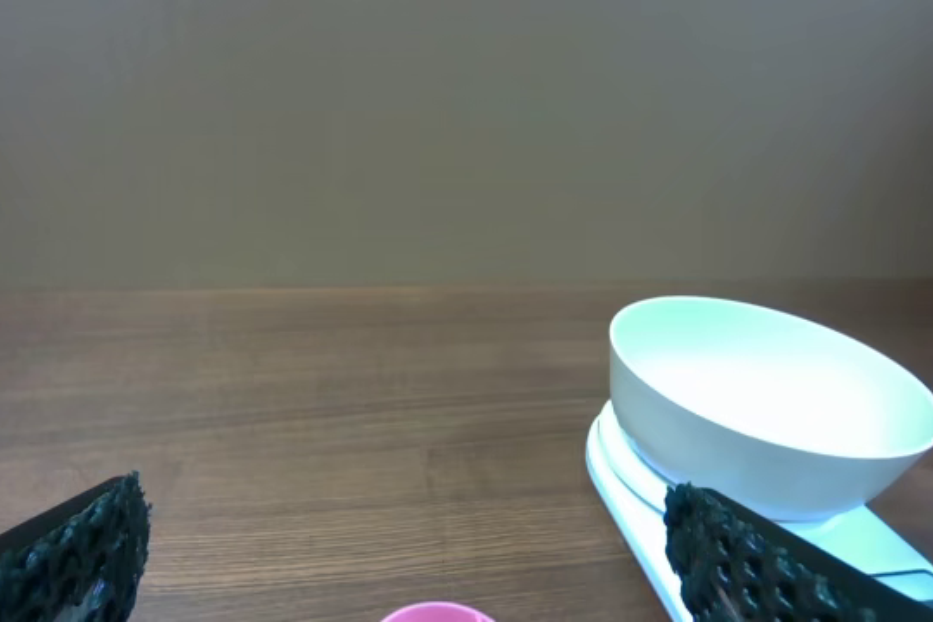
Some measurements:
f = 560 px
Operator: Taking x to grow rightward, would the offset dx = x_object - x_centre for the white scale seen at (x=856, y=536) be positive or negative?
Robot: positive
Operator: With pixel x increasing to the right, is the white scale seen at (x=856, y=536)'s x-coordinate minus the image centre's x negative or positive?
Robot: positive
